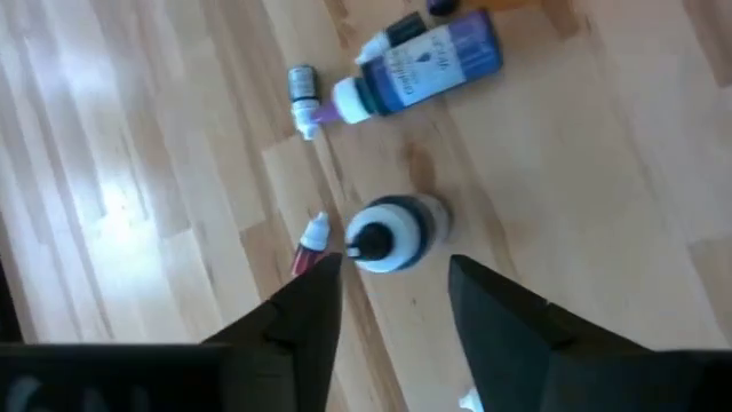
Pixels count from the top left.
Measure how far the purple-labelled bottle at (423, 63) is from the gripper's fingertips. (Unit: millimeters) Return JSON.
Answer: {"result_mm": 133}
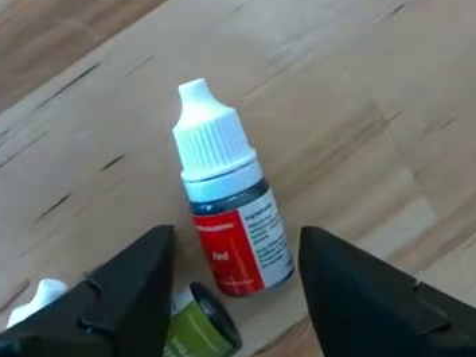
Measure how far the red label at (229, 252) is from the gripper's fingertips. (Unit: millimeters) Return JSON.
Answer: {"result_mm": 17}
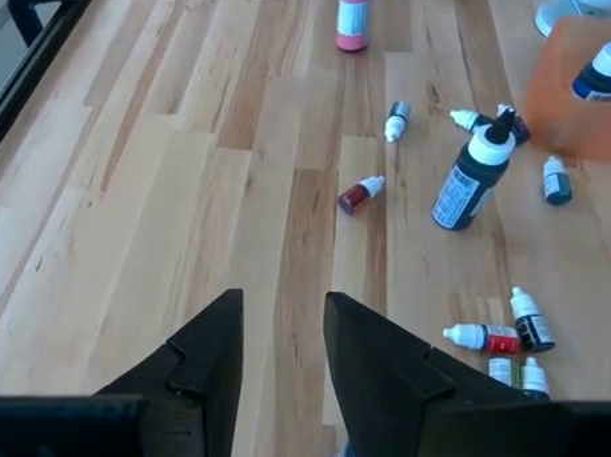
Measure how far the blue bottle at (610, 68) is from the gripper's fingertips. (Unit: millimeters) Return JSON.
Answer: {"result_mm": 389}
